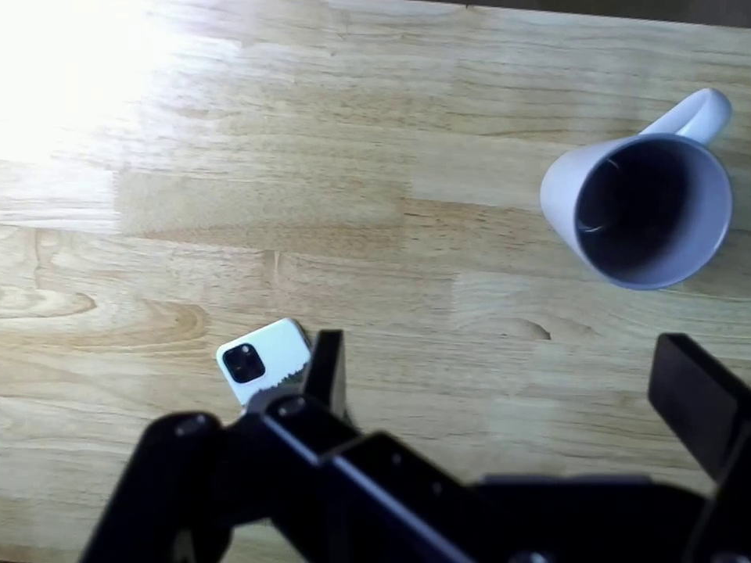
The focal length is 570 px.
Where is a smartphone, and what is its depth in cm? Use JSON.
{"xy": [264, 358], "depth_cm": 46.7}
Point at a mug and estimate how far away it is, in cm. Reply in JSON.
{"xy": [636, 190], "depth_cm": 41.6}
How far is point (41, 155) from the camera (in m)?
0.445
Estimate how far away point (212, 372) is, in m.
0.483
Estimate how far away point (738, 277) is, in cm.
43.9
